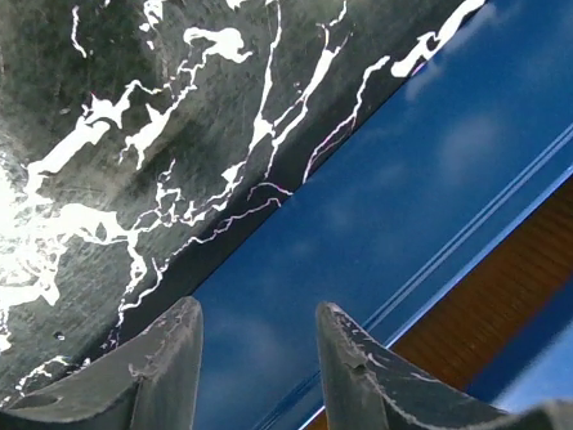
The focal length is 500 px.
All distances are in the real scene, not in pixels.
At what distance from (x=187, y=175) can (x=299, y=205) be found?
0.157 feet

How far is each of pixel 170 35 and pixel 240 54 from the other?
0.03 meters

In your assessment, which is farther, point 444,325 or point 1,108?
point 444,325

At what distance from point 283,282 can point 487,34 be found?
0.414ft

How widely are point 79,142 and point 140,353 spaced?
3.56 inches

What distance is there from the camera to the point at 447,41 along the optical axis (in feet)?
0.70

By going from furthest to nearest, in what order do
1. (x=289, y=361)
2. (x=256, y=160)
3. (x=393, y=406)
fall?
(x=256, y=160) → (x=289, y=361) → (x=393, y=406)

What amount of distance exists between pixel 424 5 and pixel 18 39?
0.14 meters

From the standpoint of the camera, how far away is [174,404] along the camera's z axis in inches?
4.11

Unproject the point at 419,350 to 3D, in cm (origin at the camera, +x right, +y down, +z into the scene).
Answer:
(6.6, 6.7, 24.7)

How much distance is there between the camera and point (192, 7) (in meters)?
0.16

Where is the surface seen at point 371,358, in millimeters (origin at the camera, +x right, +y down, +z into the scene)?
(17, 28, 98)

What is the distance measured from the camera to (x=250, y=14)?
0.555ft

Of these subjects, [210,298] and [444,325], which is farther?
[444,325]

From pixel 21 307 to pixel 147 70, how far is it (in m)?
0.10

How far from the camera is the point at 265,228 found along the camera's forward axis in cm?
20.9

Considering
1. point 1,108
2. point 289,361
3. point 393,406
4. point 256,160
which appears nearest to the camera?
point 393,406

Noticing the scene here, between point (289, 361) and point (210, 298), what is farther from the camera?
point (210, 298)

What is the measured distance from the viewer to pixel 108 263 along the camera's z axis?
7.31 inches

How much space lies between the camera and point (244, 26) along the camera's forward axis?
0.558 feet

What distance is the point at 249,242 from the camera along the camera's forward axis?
21.0 centimetres

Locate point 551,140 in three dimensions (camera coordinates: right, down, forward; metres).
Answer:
(0.082, -0.023, 0.159)

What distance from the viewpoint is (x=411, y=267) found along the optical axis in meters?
0.16
